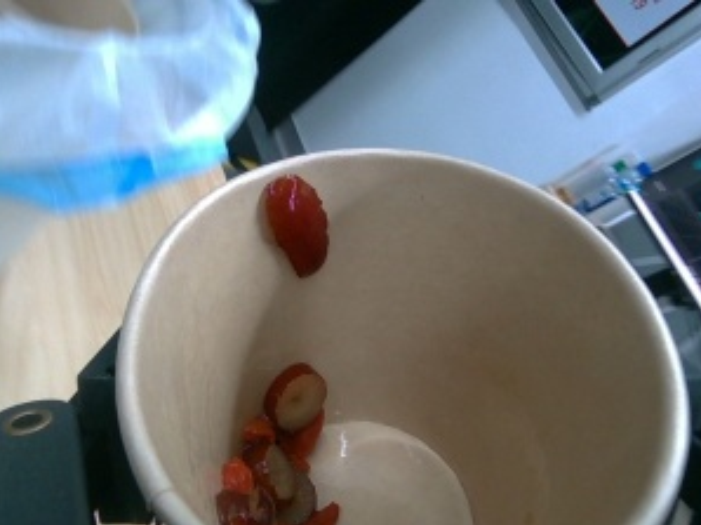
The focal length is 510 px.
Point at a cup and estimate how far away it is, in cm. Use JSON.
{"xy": [530, 354], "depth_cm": 10.1}
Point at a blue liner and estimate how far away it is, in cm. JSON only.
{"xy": [36, 107], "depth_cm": 16.8}
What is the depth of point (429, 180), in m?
0.100
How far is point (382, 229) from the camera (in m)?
0.113
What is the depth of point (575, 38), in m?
1.277
